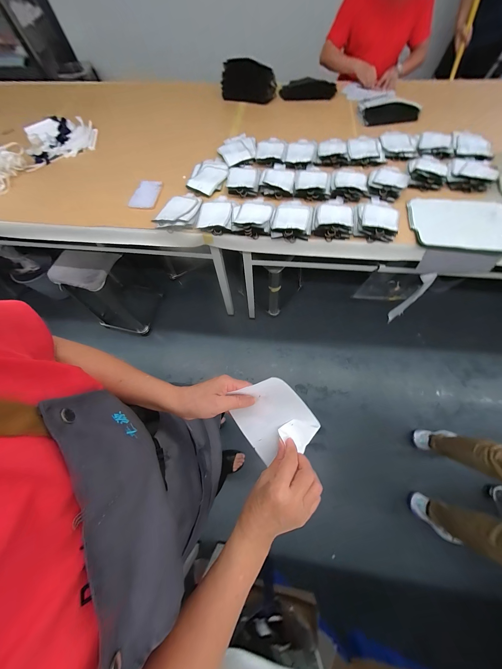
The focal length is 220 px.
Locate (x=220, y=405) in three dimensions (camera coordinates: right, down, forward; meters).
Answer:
(-0.046, 0.106, 0.331)

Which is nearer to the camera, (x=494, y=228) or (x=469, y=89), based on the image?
(x=494, y=228)

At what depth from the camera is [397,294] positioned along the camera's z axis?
1.112 meters

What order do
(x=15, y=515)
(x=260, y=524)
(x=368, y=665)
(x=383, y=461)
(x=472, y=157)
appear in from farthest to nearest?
(x=383, y=461) → (x=472, y=157) → (x=368, y=665) → (x=260, y=524) → (x=15, y=515)

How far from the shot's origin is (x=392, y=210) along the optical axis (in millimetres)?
839

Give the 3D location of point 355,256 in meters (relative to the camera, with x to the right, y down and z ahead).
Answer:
(0.406, -0.303, 0.864)

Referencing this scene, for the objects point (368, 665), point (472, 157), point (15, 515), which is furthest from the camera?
point (472, 157)

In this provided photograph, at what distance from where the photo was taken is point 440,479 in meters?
1.098

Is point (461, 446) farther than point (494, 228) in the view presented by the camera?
Yes

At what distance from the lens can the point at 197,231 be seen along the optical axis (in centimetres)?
85.5

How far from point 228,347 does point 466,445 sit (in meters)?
1.239

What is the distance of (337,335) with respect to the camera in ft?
4.569

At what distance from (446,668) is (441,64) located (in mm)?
3040

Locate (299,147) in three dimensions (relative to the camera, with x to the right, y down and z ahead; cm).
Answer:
(22.0, -84.7, 100.7)

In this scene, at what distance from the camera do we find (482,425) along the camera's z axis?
1.226m

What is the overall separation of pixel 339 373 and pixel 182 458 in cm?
116.3

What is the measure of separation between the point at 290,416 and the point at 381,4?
6.056ft

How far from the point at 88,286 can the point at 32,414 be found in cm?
108.6

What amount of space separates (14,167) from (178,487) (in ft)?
4.952

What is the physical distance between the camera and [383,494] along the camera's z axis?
1.100 meters

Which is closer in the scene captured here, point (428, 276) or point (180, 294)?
point (428, 276)

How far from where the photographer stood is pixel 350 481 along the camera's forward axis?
1.137 meters

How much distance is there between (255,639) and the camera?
2.128ft
